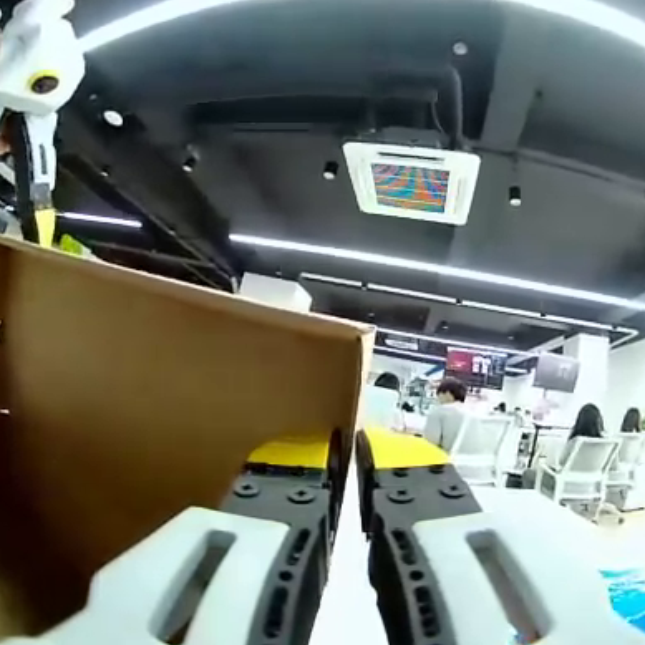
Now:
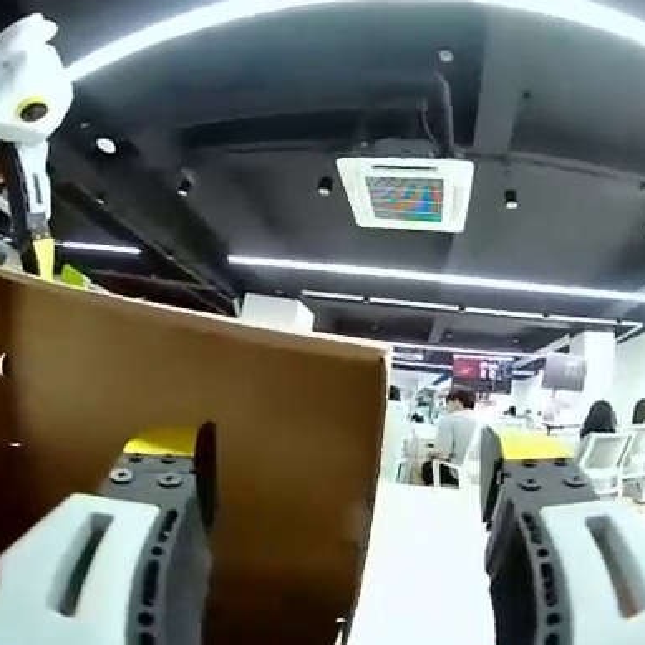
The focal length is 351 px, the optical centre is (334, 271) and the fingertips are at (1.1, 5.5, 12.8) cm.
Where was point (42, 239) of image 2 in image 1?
[44, 209]
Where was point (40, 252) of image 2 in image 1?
[41, 221]
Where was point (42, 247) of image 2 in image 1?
[43, 217]
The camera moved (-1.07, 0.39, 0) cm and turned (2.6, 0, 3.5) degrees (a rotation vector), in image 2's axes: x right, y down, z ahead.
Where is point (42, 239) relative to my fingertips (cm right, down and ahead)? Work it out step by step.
Same point in image 1: (44, 209)
Lens distortion: too large to triangulate
Depth ≈ 19.4 cm
Right of the camera ≈ -22.0 cm
Down from the camera ≈ -2.4 cm
Offset = (right, down, depth) − fingertips = (-22.0, -2.4, 19.4) − (1.1, 5.5, 12.8) = (-23.1, -7.9, 6.6) cm
Between the fingers? no
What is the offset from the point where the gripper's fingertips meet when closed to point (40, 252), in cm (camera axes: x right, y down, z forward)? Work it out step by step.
Same point in image 1: (41, 221)
Lens distortion: too large to triangulate
Depth ≈ 18.9 cm
Right of the camera ≈ -21.6 cm
Down from the camera ≈ -1.4 cm
Offset = (right, down, depth) − fingertips = (-21.6, -1.4, 18.9) − (1.1, 5.5, 12.8) = (-22.7, -6.9, 6.1) cm
Between the fingers? no
